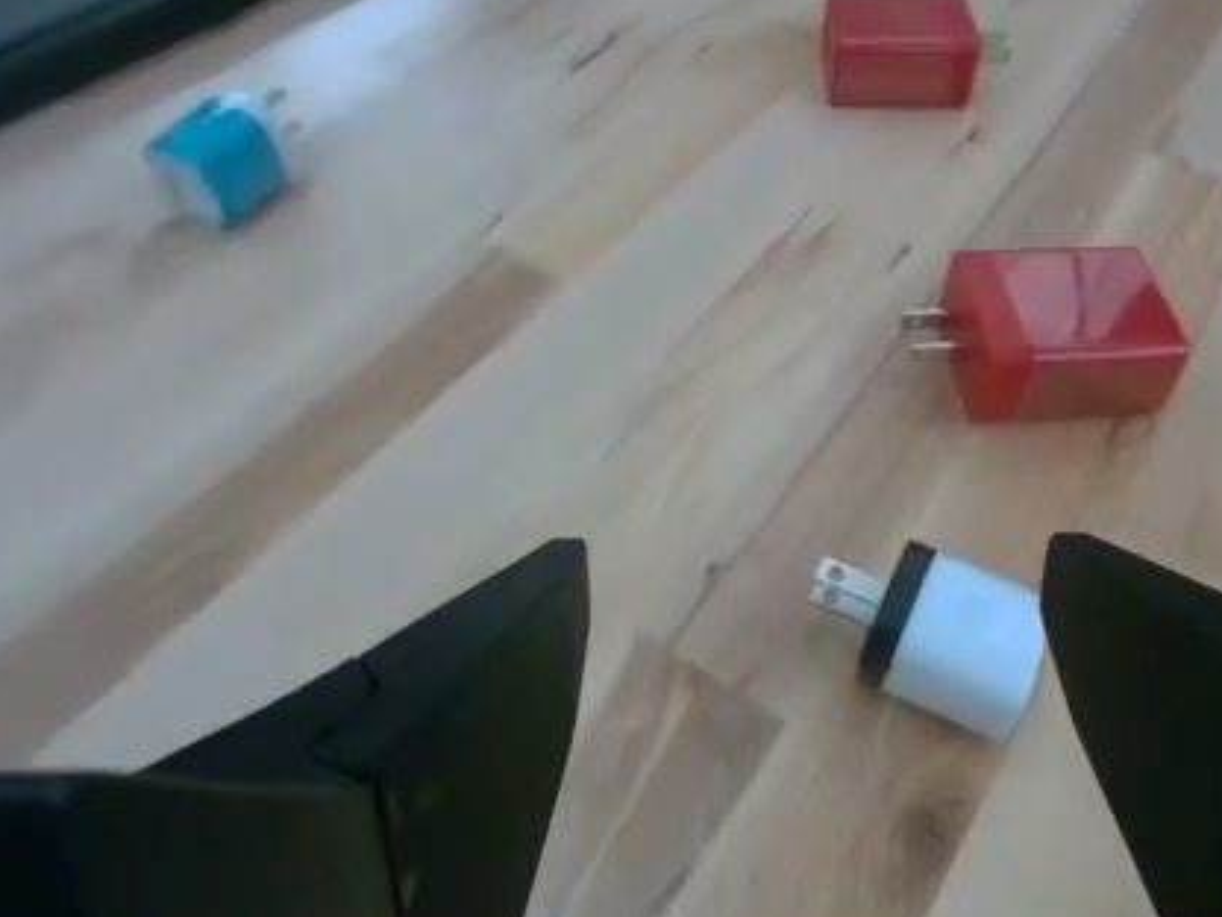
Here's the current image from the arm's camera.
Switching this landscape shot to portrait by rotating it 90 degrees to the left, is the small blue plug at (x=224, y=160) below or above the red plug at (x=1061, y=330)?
below
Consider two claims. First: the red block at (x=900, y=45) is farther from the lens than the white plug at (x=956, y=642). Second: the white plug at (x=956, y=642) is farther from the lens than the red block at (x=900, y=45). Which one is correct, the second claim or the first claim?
the first claim
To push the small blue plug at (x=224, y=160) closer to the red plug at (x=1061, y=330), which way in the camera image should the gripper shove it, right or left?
right
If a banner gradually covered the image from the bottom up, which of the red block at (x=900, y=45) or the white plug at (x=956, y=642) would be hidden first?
the white plug
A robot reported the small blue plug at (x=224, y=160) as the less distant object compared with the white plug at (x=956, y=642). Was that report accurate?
no
